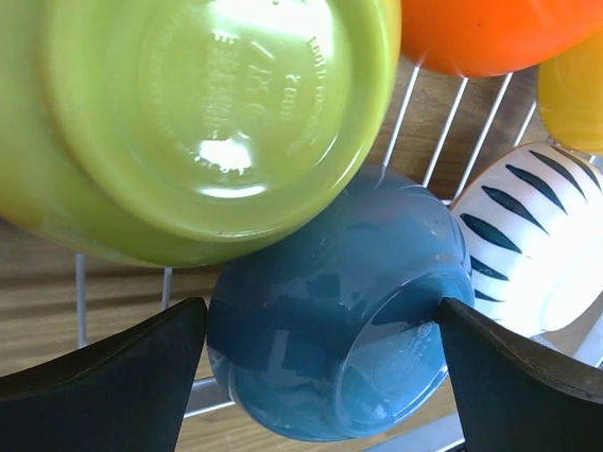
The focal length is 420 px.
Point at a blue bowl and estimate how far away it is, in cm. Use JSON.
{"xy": [325, 341], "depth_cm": 12.4}
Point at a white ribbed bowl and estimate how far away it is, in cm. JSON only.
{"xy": [539, 216], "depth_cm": 17.8}
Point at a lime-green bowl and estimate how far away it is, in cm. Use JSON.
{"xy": [176, 128], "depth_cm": 6.0}
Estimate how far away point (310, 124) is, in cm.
7.2
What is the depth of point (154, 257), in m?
0.087
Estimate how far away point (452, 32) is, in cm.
11.8
